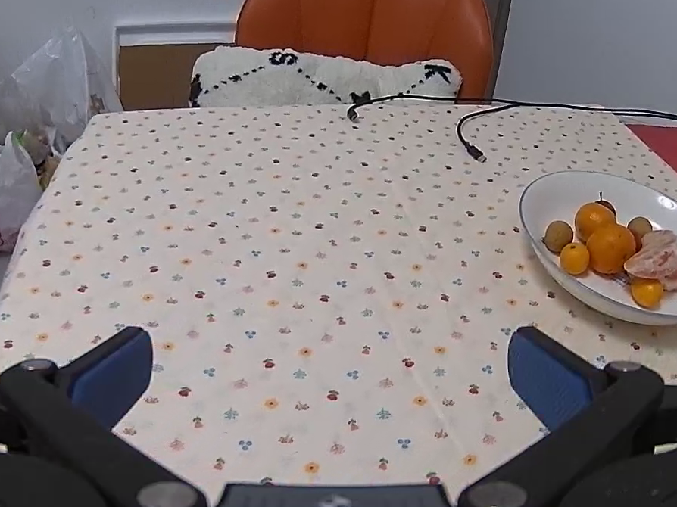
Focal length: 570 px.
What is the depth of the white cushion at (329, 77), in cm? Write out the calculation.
True size ≈ 46.7 cm
Endpoints: (192, 77), (461, 77)
Apparent size = 461 - 192 = 269 px
Depth = focal length * true size / apparent size = 570 * 46.7 / 269 = 99.0 cm
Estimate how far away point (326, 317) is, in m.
0.376
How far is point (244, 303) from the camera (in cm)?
38.1
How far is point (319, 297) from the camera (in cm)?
39.1
